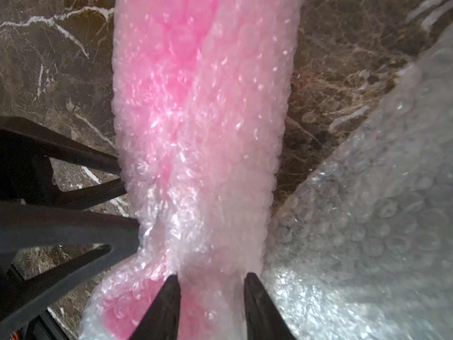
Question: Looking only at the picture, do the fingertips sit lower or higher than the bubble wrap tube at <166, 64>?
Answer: lower

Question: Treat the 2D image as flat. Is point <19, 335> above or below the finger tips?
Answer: below

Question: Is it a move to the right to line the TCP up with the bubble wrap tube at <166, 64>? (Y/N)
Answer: N

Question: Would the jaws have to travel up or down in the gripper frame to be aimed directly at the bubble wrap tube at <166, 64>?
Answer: up

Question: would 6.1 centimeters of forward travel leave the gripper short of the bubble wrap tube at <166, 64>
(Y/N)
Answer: N

